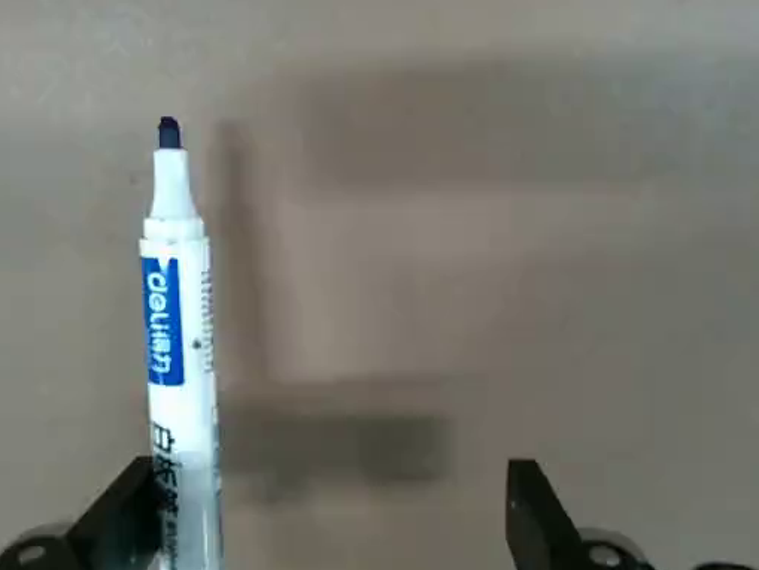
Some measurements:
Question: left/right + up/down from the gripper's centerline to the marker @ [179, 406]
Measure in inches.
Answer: left 1.2 in and up 1.1 in

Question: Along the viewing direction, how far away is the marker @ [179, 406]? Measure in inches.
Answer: about 4.8 in

